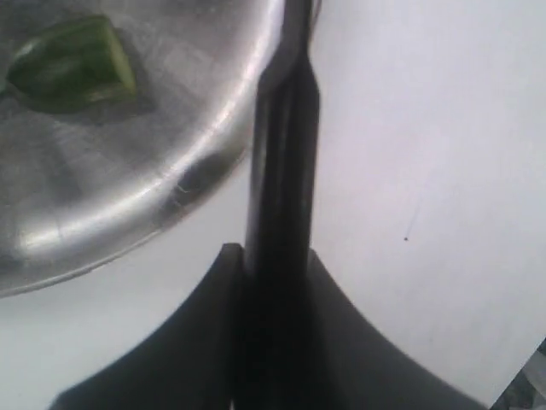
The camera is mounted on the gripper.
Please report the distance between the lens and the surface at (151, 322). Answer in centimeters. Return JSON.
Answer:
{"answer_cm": 20.7}
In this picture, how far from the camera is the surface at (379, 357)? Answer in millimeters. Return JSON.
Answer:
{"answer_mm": 69}
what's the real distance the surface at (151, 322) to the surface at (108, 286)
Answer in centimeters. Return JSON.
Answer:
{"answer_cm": 3.0}
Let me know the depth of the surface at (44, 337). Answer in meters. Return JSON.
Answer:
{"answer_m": 0.188}
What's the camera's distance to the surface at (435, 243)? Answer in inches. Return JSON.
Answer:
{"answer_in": 11.1}
